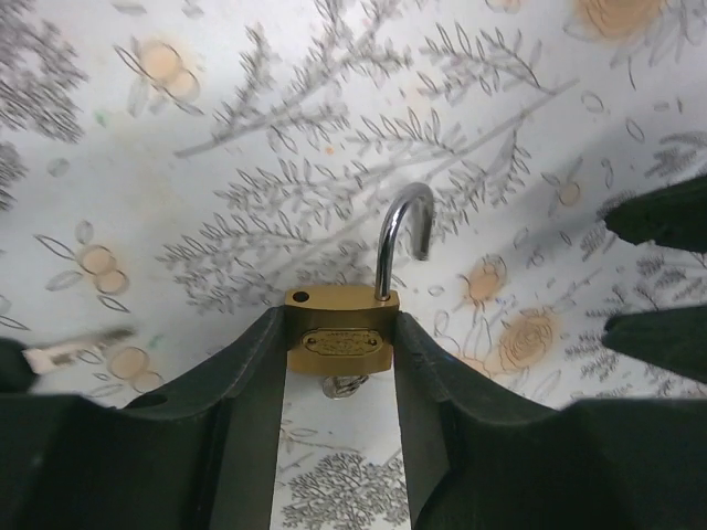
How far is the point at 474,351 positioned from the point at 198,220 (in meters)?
0.121

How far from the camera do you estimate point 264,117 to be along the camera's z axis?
13.0 cm

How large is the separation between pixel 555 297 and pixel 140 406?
0.168 m

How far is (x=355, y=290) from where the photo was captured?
14.3cm

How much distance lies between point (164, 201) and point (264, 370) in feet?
0.213

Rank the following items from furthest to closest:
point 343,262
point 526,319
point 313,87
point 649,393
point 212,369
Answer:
point 649,393, point 526,319, point 343,262, point 313,87, point 212,369

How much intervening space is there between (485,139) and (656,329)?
0.083m

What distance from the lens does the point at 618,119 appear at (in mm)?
163

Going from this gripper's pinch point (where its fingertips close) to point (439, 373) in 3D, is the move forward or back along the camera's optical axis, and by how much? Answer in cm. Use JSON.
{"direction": "back", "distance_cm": 5.9}

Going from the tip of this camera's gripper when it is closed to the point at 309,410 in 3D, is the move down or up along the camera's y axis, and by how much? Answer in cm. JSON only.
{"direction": "down", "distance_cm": 3.7}

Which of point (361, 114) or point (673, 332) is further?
point (361, 114)

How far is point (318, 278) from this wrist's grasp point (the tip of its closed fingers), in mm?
17

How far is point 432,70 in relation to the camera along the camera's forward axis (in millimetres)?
138

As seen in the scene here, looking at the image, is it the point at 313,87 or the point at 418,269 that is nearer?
the point at 313,87

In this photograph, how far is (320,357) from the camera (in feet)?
0.472

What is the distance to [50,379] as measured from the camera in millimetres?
139

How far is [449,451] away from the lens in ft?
0.210

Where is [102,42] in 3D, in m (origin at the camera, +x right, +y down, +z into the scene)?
(-0.064, -0.060, 0.113)

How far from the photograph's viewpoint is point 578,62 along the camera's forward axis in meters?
0.151

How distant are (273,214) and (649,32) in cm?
14.9

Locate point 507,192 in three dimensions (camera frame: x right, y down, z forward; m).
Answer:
(0.060, -0.028, 0.160)

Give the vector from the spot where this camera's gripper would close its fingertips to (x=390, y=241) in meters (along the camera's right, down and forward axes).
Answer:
(0.016, -0.027, -0.013)

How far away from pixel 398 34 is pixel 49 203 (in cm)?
11.4

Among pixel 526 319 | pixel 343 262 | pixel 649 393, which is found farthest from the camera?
pixel 649 393

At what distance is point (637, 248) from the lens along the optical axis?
0.614 ft

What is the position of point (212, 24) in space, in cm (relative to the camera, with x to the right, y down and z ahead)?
(-3.6, -6.7, 11.8)
